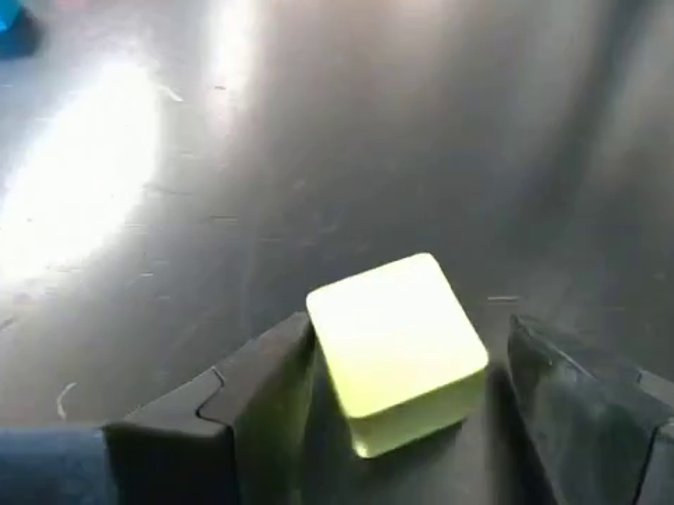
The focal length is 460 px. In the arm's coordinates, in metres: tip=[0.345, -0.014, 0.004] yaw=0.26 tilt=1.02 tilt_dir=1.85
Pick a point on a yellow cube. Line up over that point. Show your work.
Yellow cube: at (398, 349)
Spot straight below the gripper: (417, 336)
Offset right in the image ≈ -0.006 m
Offset up in the image ≈ -0.010 m
Image right, in the arm's axes = (cos(yaw), sin(yaw)) = (cos(0.26), sin(0.26)) = (0.966, 0.257)
Image up, in the arm's axes = (-sin(yaw), cos(yaw)) = (-0.257, 0.966)
Move = offset right × image right + offset up × image up = -0.006 × (0.966, 0.257) + (-0.010) × (-0.257, 0.966) = (-0.003, -0.011) m
Goal = tip + move = (0.345, -0.014) + (-0.003, -0.011) = (0.342, -0.025) m
Length of the move = √((-0.003)² + (-0.011)²) = 0.011 m
Lined up before the move (within 0.02 m)? 0.011 < 0.02, so yes
